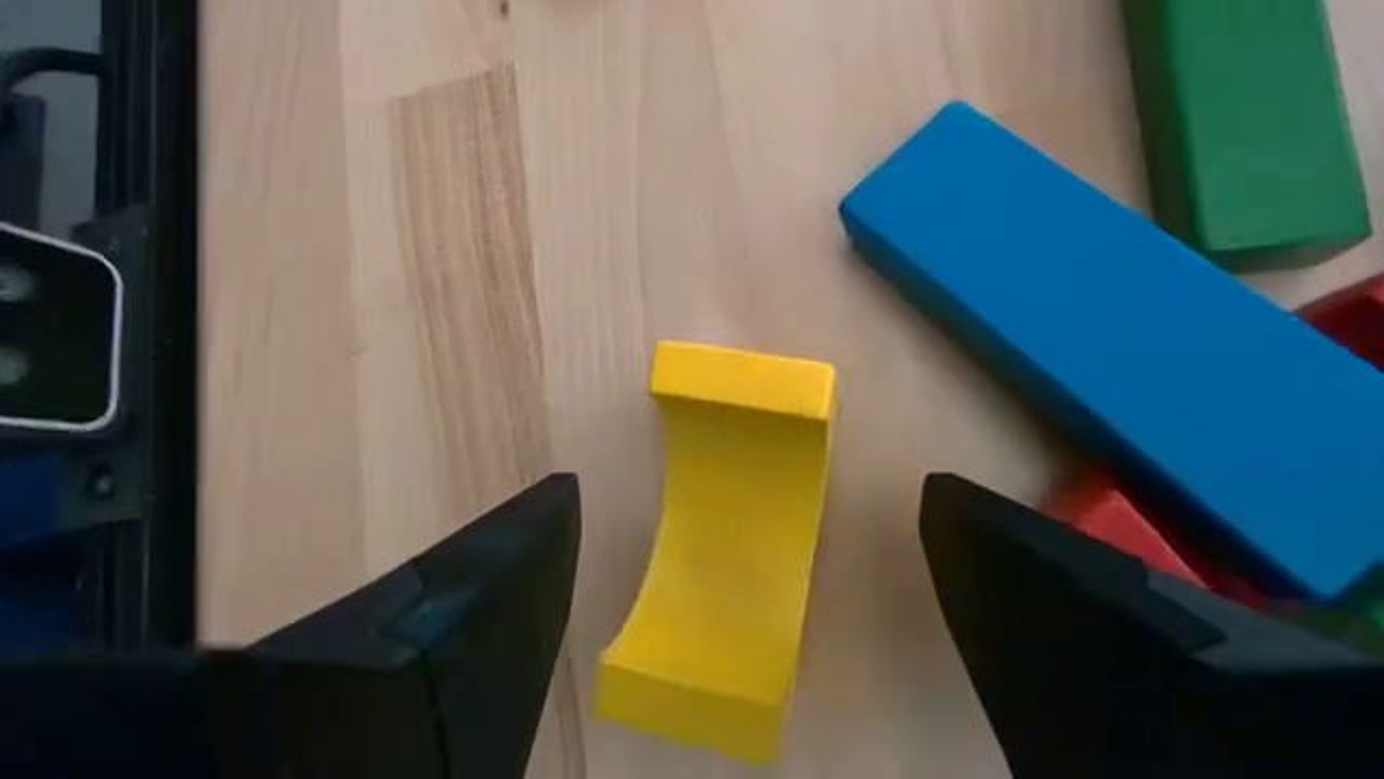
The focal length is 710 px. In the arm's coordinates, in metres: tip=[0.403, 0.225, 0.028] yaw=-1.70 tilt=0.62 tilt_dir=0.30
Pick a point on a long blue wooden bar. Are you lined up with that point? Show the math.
Long blue wooden bar: pixel (1093, 336)
Spot straight below the gripper: (767, 510)
Offset right in the picture ≈ 0.051 m
Offset up in the picture ≈ 0.025 m
Picture right, in the arm's axes = (cos(yaw), sin(yaw)) = (cos(-1.70), sin(-1.70)) = (-0.129, -0.992)
Picture up, in the arm's axes = (-sin(yaw), cos(yaw)) = (0.992, -0.129)
Move = offset right × picture right + offset up × picture up = 0.051 × (-0.129, -0.992) + 0.025 × (0.992, -0.129) = (0.018, -0.054) m
New position = tip + move = (0.403, 0.225) + (0.018, -0.054) = (0.421, 0.171) m
Length of the move = √(0.018² + (-0.054)²) = 0.057 m
Lined up (within 0.02 m)? 0.057 ≥ 0.02, so no
